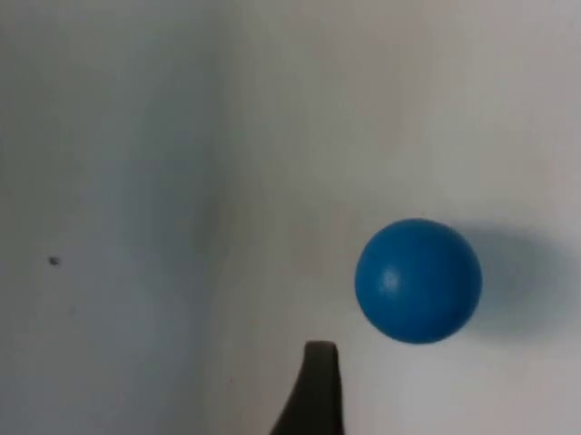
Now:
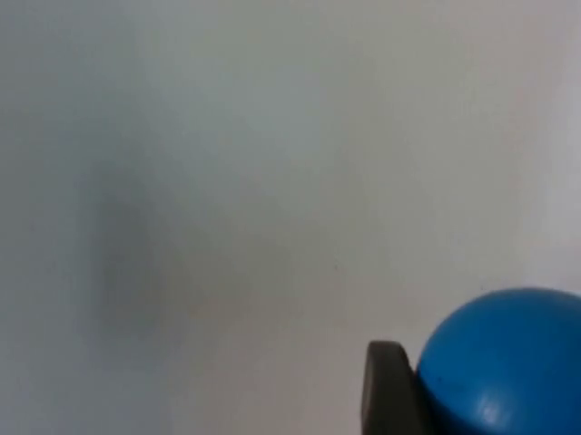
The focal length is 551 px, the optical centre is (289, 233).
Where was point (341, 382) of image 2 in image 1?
[339, 289]
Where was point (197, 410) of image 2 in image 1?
[240, 309]
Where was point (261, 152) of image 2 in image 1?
[288, 131]
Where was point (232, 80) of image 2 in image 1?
[271, 84]
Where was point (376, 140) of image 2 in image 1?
[363, 124]
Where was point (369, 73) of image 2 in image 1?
[358, 81]
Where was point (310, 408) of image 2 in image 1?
[318, 307]
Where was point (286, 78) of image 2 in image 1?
[305, 83]
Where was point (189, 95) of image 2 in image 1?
[243, 94]
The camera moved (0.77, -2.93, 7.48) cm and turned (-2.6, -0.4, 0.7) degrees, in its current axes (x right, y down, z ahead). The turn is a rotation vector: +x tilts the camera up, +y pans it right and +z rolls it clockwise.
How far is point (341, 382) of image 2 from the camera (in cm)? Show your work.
Same point in image 1: (339, 289)
Lens distortion: small
With the camera's turn undone = (339, 289) rotated by (2.6, 0.4, -0.7) degrees = (343, 263)
Parallax in y = 263 - 382 = -119 px
Pixels from centre = 263 - 233 = 30 px
Depth = (focal length * move down - pixels from centre * move ahead) / parallax = (551 * (-2.93) - 30 * 7.48) / (-119) = (-1614.43 - 224.4) / (-119) = -1838.83 / (-119) = 15.5 cm
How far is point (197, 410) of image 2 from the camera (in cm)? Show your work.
Same point in image 1: (240, 309)
Lens distortion: small
With the camera's turn undone = (240, 309) rotated by (2.6, 0.4, -0.7) degrees = (245, 284)
Parallax in y = 284 - 410 = -126 px
Pixels from centre = 284 - 233 = 51 px
Depth = (focal length * move down - pixels from centre * move ahead) / parallax = (551 * (-2.93) - 51 * 7.48) / (-126) = (-1614.43 - 381.48) / (-126) = -1995.91 / (-126) = 15.8 cm
